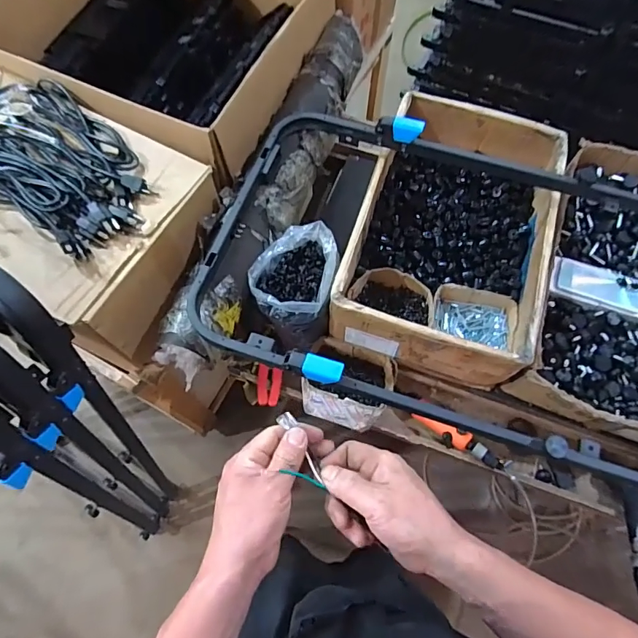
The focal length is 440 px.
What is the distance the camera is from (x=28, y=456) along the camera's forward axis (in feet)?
2.144

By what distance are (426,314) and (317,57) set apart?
24.33 inches

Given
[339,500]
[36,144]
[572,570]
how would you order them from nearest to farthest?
[339,500] → [36,144] → [572,570]

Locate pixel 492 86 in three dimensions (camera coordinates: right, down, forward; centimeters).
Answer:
(80.5, -107.9, 200.8)

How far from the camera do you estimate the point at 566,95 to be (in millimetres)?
1610

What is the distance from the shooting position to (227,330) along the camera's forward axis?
75.1cm

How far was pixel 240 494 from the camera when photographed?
1.303 ft

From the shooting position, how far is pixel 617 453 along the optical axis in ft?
2.714

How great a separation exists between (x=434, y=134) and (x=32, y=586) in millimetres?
1714

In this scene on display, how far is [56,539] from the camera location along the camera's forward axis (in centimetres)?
141.3

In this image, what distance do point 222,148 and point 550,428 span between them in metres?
0.814

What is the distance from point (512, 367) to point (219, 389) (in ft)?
3.067

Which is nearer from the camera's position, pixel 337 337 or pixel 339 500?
pixel 339 500

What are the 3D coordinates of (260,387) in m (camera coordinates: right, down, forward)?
(-0.113, 0.133, 0.854)

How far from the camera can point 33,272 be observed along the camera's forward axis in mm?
697

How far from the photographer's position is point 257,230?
0.788 meters

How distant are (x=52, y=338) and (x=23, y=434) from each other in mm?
145

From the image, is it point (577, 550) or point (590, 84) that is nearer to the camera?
point (577, 550)

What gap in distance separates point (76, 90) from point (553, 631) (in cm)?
103.4

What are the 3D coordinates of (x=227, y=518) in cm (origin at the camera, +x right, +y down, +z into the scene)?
(-8.0, 17.5, 38.4)

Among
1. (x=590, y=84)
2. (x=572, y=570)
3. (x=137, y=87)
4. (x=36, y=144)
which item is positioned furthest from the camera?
(x=590, y=84)

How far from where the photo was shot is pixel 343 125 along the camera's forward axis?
2.763 feet

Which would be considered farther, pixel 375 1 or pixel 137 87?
pixel 375 1
